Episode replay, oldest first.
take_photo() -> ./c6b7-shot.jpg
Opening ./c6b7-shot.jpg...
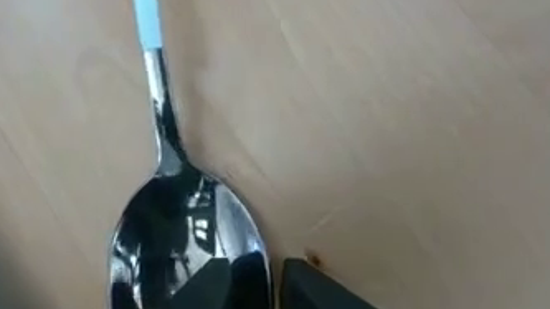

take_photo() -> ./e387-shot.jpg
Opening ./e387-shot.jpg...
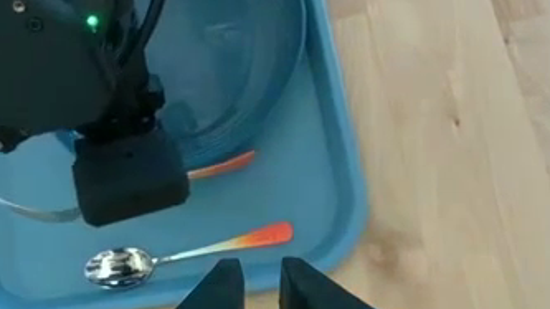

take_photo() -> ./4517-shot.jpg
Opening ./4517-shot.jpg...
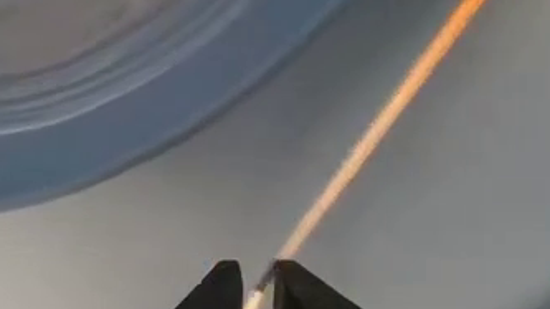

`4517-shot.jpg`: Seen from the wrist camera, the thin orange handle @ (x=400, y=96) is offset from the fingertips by 1 inch to the right.
